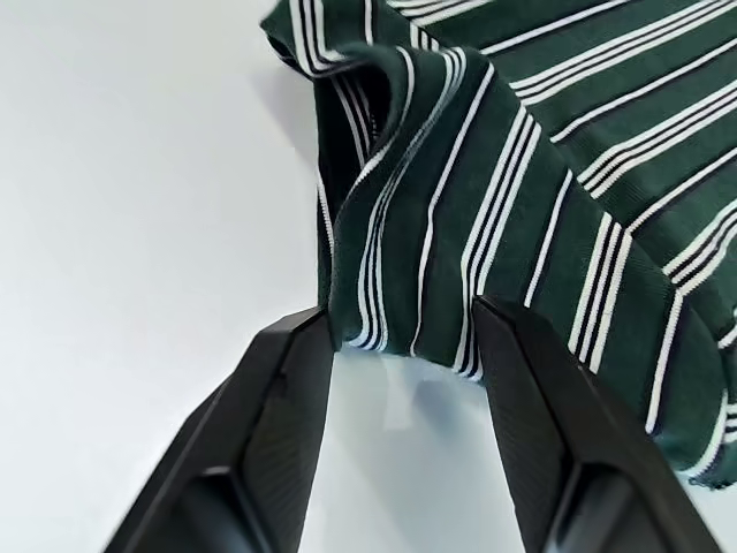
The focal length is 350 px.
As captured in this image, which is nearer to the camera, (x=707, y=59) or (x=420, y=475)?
(x=420, y=475)

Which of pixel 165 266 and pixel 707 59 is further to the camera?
pixel 707 59

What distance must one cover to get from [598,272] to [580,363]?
0.067 m

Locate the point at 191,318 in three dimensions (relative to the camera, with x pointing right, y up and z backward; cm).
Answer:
(-5.8, -0.7, -10.8)

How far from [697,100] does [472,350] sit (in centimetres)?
15.6

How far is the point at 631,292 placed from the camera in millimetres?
115

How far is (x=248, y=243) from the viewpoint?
115 mm

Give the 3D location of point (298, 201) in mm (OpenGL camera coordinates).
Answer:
(-27, 33, -120)

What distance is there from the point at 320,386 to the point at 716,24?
0.797 feet

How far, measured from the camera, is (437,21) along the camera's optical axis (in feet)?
0.435

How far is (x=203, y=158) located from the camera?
119mm

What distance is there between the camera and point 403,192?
0.108 m

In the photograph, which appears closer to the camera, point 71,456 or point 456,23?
point 71,456

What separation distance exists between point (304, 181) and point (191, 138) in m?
0.041

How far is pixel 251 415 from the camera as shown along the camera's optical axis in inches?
2.25

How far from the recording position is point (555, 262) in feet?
0.379

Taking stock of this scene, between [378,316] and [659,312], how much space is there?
0.092 m

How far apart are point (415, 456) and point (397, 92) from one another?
10.8 cm

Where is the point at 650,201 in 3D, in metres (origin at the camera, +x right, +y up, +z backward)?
(0.102, 0.035, -0.130)

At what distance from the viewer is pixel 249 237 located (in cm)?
11.5

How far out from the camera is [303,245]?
0.117 metres
